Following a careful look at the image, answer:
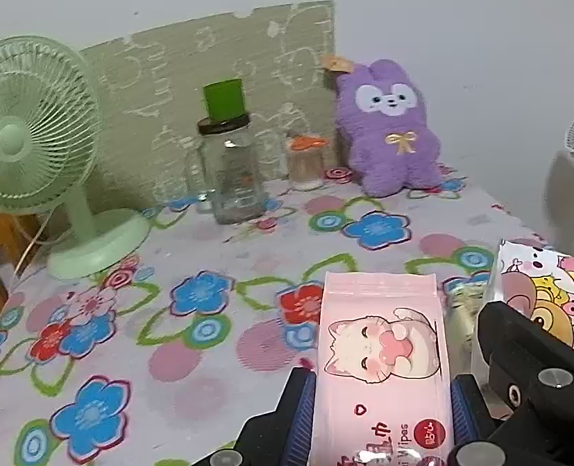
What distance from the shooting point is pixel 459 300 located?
8.69 inches

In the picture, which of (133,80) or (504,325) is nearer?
(504,325)

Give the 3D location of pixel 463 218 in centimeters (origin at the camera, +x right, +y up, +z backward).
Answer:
(21.8, 2.0, -50.1)

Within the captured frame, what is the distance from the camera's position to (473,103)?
27.40 inches

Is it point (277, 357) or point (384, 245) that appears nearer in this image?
point (277, 357)

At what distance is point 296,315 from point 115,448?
203 millimetres

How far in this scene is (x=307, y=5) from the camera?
59.9 cm

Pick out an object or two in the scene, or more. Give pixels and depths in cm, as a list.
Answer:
- pink wipes pack (386,376): 11.5 cm

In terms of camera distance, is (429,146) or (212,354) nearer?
(212,354)

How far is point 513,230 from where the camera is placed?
46.0 centimetres

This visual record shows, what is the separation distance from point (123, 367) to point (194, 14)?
0.500 m

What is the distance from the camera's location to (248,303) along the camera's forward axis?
1.383 ft

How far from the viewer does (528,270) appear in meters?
0.114

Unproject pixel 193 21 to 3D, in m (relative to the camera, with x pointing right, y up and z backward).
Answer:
(-0.157, 0.321, -0.591)

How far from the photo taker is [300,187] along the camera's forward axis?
2.131ft

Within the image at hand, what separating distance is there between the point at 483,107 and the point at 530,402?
2.469ft

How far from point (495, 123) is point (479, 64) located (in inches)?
4.71

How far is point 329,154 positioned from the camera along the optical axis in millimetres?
710
